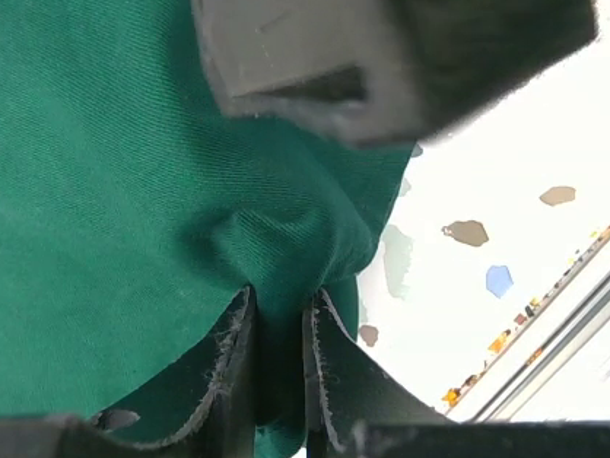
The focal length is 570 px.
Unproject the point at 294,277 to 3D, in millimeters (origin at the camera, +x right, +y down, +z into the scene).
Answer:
(-2, 11, 129)

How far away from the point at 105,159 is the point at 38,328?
74 mm

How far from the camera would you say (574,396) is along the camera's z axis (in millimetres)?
249

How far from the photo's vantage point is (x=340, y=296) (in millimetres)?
162

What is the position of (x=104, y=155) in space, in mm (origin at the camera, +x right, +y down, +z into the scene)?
(-50, -18, 142)

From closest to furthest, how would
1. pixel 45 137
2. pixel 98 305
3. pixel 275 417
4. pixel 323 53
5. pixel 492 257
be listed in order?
pixel 323 53 < pixel 275 417 < pixel 45 137 < pixel 98 305 < pixel 492 257

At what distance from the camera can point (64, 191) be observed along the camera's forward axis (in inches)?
6.06

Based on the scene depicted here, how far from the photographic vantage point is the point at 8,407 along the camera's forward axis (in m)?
0.20

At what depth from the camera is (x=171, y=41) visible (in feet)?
0.42

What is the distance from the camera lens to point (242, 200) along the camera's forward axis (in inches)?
5.09

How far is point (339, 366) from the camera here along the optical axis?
9.3 cm

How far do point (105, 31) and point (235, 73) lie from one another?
0.211 feet

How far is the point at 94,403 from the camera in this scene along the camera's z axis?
18.9 centimetres

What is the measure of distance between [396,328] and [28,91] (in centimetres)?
17.3

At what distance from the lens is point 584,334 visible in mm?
241

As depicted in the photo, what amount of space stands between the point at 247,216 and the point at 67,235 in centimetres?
6.3

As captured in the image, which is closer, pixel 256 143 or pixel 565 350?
pixel 256 143

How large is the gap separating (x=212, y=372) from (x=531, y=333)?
191 mm

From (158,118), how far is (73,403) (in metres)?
0.11

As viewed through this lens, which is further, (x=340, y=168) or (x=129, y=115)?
(x=340, y=168)

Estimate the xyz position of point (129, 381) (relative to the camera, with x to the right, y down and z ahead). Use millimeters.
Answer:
(-55, 48, 182)

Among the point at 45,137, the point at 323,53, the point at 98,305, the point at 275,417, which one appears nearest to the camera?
the point at 323,53

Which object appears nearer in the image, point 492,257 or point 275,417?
point 275,417
